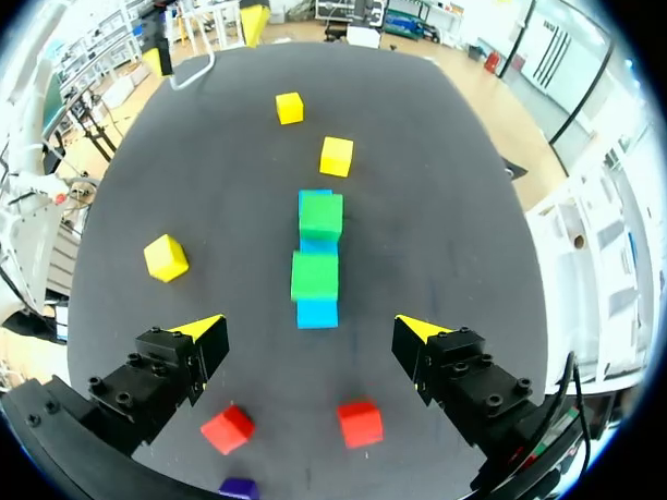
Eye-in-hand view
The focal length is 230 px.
**Is it point (469, 307) or point (504, 181) that's closer to the camera? Tell me briefly.**
Closer: point (469, 307)

**how far away is point (451, 315) from point (279, 309)
Roughly is fine. Tell me briefly.**
Straight line: 170mm.

**Which of the two, point (392, 289) or point (257, 126), is further from the camera? Tell me briefly.**
Point (257, 126).

**Find the depth of point (451, 315). Roughly is fine. Tell me briefly.**
Depth: 209mm.

**Checking: how far is point (279, 309) from my camera right now? Roughly is fine. Tell me briefly.**
It's about 195mm away.

**Straight-line distance, point (469, 307) to point (392, 289)? Roughly is fine. Tell me briefly.**
Around 94mm.

